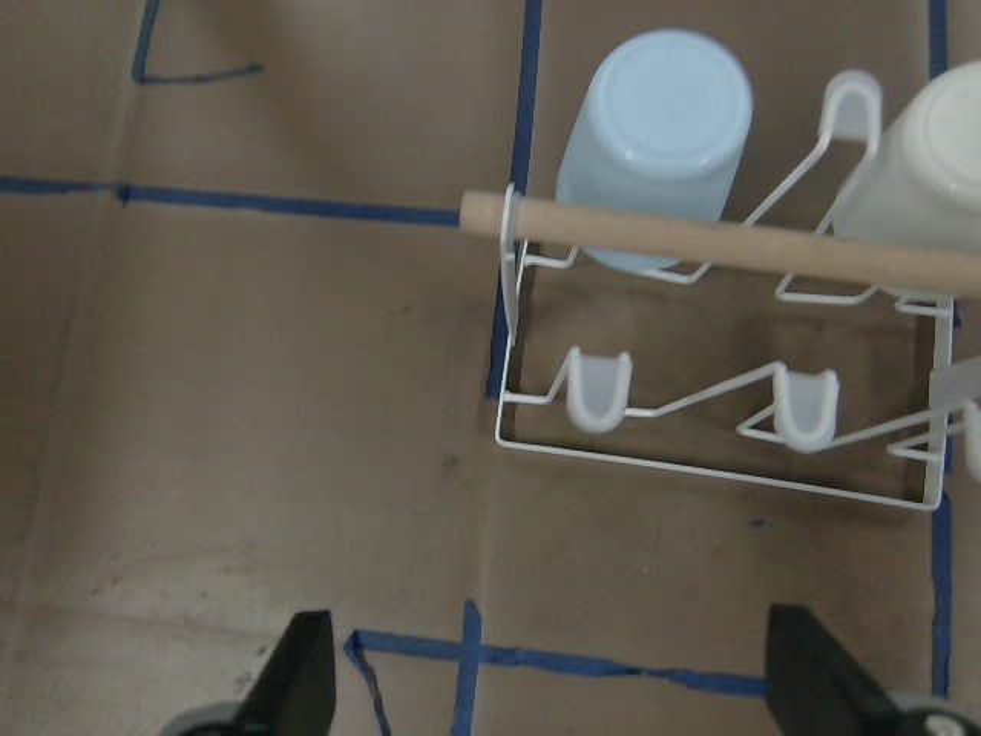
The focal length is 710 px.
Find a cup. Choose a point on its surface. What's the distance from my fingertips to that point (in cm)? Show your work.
Where the fingertips would meet: pixel (546, 624), depth: about 16.0 cm
Cup: pixel (662, 123), depth: about 24.3 cm
Forward = object depth - fingertip depth = 24.3 - 16.0 = 8.3 cm
Right of the fingertips: about 4.6 cm
Down from the fingertips: about -14.1 cm
Distance = sqrt(forward^2 + right^2 + down^2) = sqrt(8.3^2 + 4.6^2 + (-14.1)^2) = 17.0 cm
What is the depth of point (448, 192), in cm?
41.4
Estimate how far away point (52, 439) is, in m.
0.404
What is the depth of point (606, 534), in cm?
37.8
